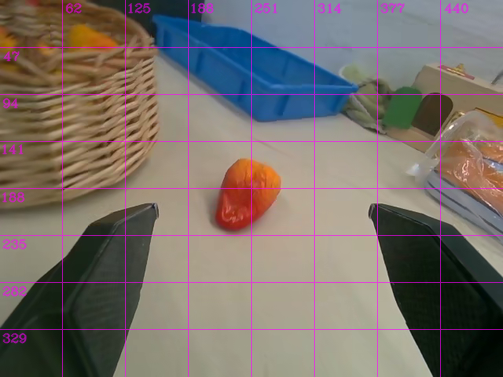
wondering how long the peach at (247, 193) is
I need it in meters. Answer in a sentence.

I'd put the peach at (247, 193) at 0.062m.

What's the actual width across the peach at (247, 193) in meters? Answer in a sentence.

My estimate is 0.044m.

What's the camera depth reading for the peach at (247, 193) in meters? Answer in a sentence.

Its depth is about 0.254m.

